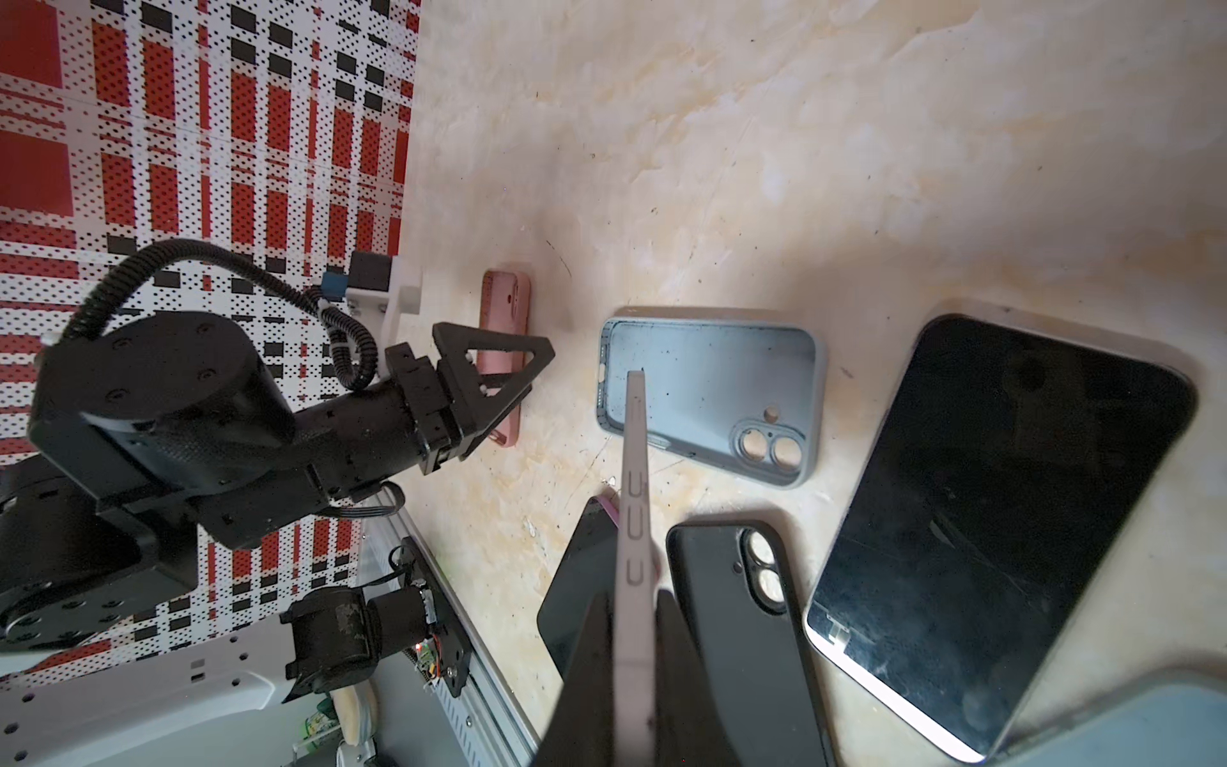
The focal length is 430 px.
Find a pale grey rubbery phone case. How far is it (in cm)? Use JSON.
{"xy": [735, 374], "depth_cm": 23.2}
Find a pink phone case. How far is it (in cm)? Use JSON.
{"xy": [505, 286], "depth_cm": 37.7}
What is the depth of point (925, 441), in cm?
16.6
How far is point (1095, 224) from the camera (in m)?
0.139
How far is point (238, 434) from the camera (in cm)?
18.9
